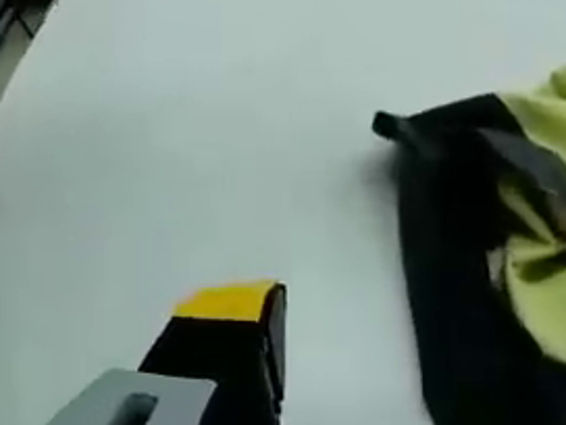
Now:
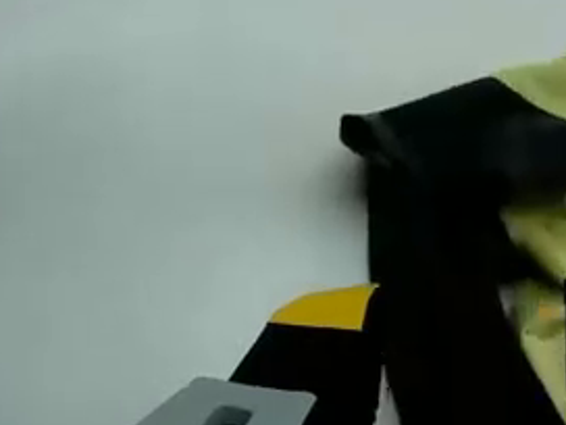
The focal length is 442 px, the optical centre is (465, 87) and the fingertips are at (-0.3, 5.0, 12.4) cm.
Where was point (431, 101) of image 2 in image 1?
[447, 108]
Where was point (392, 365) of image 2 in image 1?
[416, 311]
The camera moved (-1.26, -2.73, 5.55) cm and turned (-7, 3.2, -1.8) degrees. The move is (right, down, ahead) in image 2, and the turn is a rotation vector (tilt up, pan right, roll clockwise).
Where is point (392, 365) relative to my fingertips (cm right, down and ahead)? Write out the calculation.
Match in image 1: (416, 311)
Lens distortion: too large to triangulate
Depth by eye ≈ 14.2 cm
Right of the camera ≈ -2.8 cm
Down from the camera ≈ 10.5 cm
From the fingertips = (right, down, depth) - fingertips = (-2.8, 10.5, 14.2) - (-0.3, 5.0, 12.4) = (-2.5, 5.5, 1.8) cm
If I closed now, would that point be between the fingertips? no
